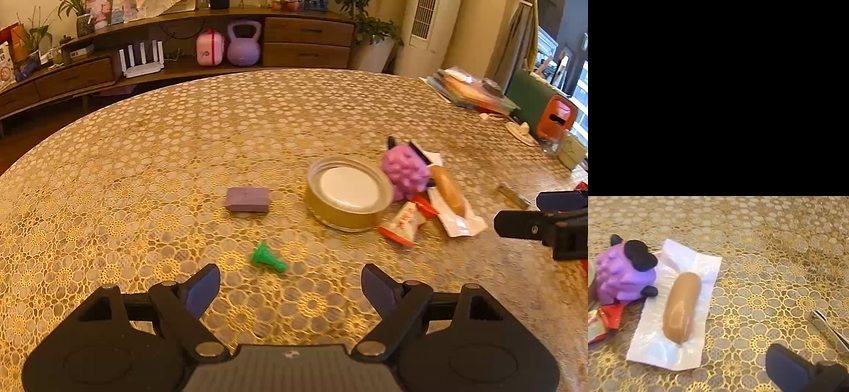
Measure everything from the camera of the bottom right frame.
**Tell me the distance between the small metal clip located at (835, 333) and the sausage located at (682, 307).**
13.2 centimeters.

**The sausage located at (682, 307): how wide?**
2.4 centimeters.

**Camera-to-small metal clip located at (835, 333) range?**
22.0 centimeters.

